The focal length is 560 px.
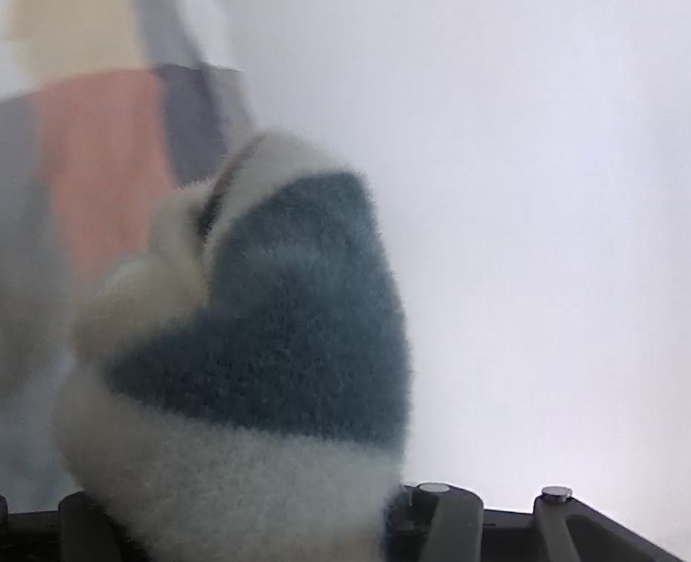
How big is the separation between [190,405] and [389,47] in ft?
4.079

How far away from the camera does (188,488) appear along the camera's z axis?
88 millimetres

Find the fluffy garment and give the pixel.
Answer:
(251, 403)

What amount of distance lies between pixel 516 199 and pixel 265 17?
71.6 cm

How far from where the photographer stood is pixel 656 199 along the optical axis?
1.251 meters

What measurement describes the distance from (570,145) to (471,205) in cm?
28.9

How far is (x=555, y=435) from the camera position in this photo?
4.925 ft

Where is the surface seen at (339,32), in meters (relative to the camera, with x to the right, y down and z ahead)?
(0.001, -0.566, 1.191)

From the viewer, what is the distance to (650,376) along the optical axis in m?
1.407

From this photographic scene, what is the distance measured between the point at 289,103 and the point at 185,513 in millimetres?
1253

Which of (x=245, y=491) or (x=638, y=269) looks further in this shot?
(x=638, y=269)

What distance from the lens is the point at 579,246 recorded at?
51.95 inches

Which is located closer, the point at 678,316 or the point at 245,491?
the point at 245,491

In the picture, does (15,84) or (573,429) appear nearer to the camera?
(15,84)

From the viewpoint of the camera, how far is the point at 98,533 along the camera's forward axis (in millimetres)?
81

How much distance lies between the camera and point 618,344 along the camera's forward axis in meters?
1.390

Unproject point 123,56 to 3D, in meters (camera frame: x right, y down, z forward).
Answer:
(-0.168, -0.181, 0.392)

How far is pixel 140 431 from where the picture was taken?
0.090 meters
